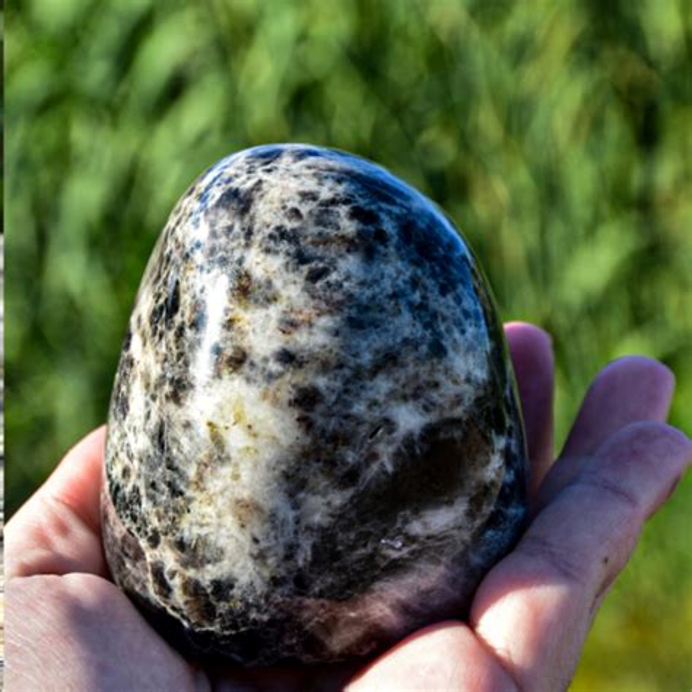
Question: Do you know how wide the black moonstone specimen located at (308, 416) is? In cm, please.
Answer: 8.3 cm.

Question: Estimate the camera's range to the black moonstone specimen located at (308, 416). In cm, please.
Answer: 35.1 cm.

